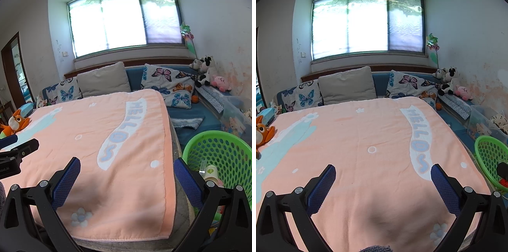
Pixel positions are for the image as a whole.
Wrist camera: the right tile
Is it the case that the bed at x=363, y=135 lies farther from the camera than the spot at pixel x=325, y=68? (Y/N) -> N
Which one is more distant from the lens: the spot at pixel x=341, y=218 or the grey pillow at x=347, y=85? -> the grey pillow at x=347, y=85
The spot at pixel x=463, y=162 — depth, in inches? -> 11in
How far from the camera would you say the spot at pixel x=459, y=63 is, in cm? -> 107cm
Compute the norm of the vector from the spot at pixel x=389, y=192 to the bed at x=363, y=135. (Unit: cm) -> 21cm
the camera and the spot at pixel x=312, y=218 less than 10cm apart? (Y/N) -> N
